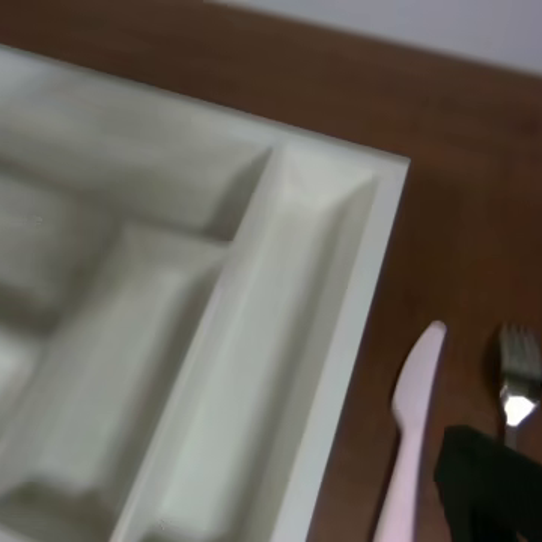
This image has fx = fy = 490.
With 12 o'clock as straight ahead, which is closer to the direction of the thin metal utensil at (523, 368) for a viewer in front of the camera looking back at it: 9 o'clock or 3 o'clock?
A: 3 o'clock
B: 9 o'clock
Answer: B
In image coordinates where x increases rightward, what sign, positive or negative, does the horizontal displacement from the thin metal utensil at (523, 368) to the white plastic knife at (416, 381) have?
A: positive
B: negative
Answer: B
